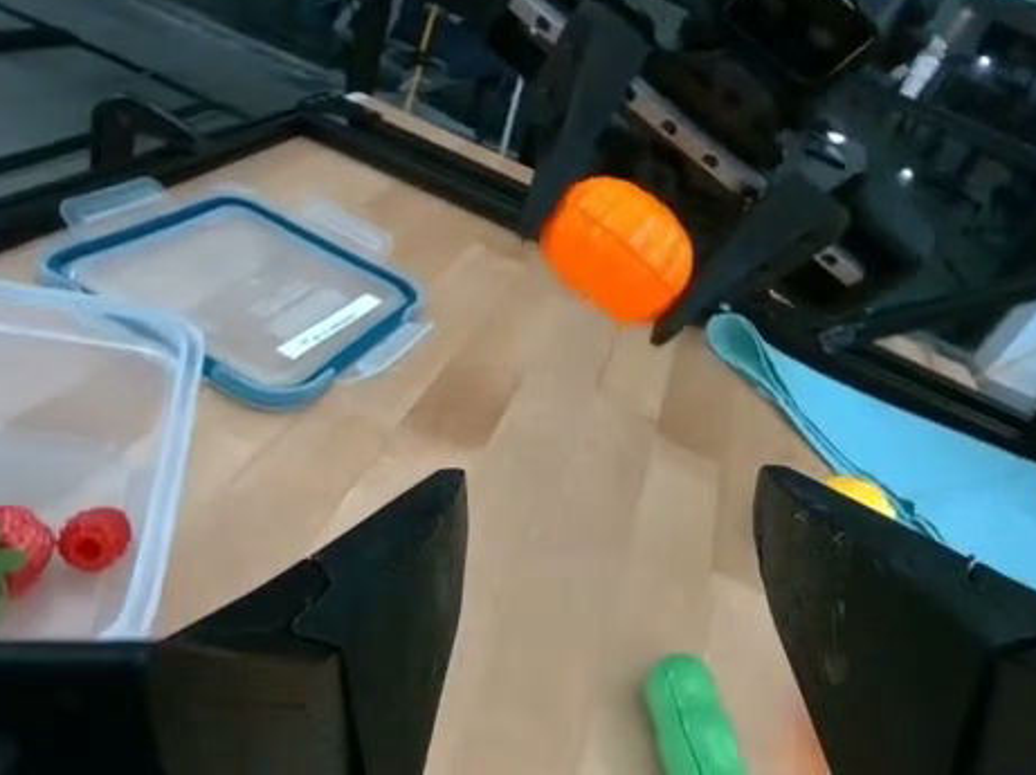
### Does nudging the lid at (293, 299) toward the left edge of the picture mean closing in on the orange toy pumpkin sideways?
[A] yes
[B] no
[B]

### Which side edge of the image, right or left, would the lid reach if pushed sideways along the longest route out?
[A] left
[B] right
[B]

